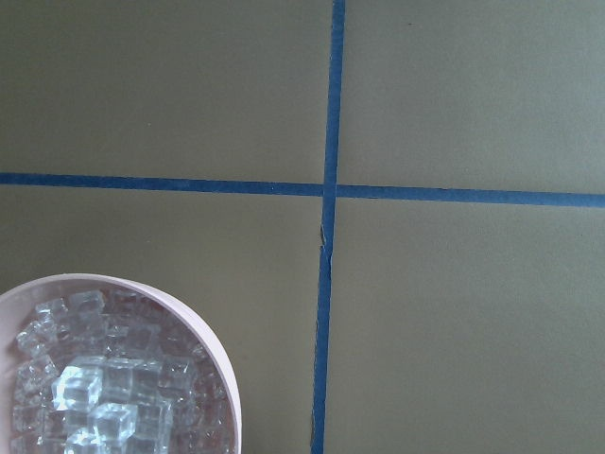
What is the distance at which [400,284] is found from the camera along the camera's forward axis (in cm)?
35.1

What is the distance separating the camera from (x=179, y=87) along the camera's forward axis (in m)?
0.364

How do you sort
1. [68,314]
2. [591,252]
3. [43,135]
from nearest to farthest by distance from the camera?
1. [68,314]
2. [591,252]
3. [43,135]

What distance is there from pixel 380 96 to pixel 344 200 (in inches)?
3.48

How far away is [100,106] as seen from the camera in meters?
0.369

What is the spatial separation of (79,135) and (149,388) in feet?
0.712

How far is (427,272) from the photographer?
1.147 feet

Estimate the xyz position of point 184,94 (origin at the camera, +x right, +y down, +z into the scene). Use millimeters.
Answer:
(-99, -109, 364)

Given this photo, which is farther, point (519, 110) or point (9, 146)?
point (9, 146)

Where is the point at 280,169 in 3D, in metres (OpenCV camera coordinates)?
(-0.019, -0.046, 0.358)

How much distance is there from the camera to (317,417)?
1.169 ft

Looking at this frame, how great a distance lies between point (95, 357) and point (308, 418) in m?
0.172

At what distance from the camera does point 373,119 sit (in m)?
0.352

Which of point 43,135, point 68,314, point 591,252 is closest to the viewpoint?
point 68,314

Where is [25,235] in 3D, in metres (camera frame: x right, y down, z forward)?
(-0.239, 0.009, 0.375)

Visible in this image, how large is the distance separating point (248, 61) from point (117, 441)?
0.305 meters

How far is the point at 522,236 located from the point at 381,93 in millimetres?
159

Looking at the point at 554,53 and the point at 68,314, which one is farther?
the point at 554,53

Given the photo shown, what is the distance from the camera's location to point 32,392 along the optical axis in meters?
0.322

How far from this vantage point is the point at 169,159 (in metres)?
0.365

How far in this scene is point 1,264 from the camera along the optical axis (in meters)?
0.376

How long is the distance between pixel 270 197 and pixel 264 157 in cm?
3.3
